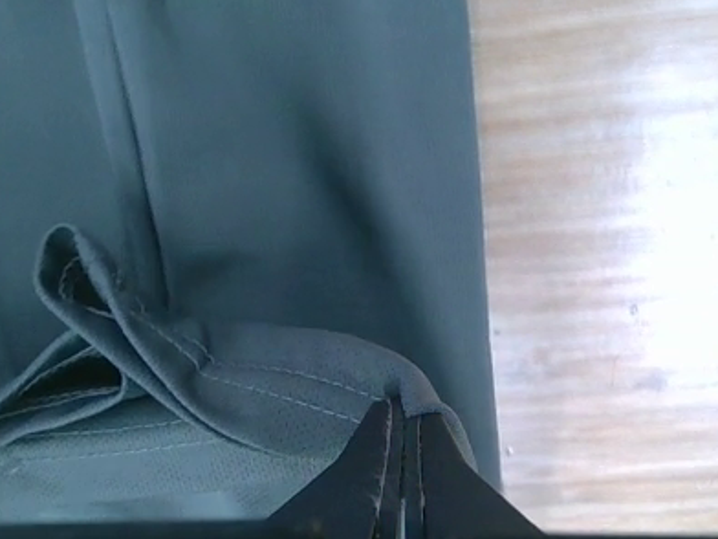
Q: Which has more distance from the camera: the spot at pixel (535, 336) or the spot at pixel (693, 0)?
A: the spot at pixel (535, 336)
Q: Where along the depth axis is the spot at pixel (572, 136), counting from the camera? Measure in inches.
A: 7.6 inches
Q: Estimate depth: the spot at pixel (495, 46). Measure in inches.
A: 7.5 inches
Q: Would you say the spot at pixel (184, 393) lies more than 10 inches from where the camera is? Return a boolean.
A: false
Q: Under 10 inches from the camera, the spot at pixel (209, 13)? Return a boolean.
A: true
Q: The spot at pixel (572, 136) and the spot at pixel (495, 46): distance? Measure in inches.
A: 1.2 inches
Q: If I drew a straight line from the spot at pixel (277, 296) to the spot at pixel (209, 13), how long would it be? Measure in inches.
A: 3.0 inches
